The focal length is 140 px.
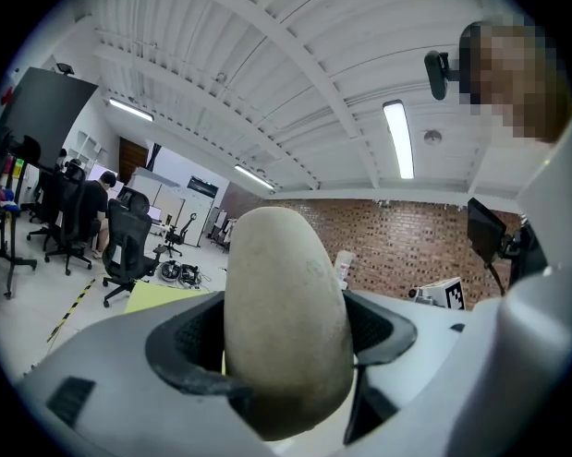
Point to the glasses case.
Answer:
(284, 331)

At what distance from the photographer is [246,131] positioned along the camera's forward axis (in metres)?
2.082

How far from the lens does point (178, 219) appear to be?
12.795 ft

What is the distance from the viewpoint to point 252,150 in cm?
295.8

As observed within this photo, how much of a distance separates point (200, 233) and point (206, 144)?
9.511 ft

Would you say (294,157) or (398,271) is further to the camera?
(294,157)

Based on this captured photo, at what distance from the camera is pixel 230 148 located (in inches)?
121.14

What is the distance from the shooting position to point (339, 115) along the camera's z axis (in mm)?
1291

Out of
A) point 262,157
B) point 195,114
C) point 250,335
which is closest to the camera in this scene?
point 250,335

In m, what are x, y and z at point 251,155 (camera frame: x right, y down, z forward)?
(-0.846, -1.817, 3.181)

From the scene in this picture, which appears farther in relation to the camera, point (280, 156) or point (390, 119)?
point (280, 156)

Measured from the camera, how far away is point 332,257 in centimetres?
266.6

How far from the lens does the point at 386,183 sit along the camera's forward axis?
229.1 centimetres

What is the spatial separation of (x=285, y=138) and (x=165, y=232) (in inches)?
104.66

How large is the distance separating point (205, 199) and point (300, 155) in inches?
140.21

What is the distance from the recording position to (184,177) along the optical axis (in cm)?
509.5

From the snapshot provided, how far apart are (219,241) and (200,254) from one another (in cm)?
196.6

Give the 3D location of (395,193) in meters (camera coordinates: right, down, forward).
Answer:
(1.963, -0.626, 2.114)
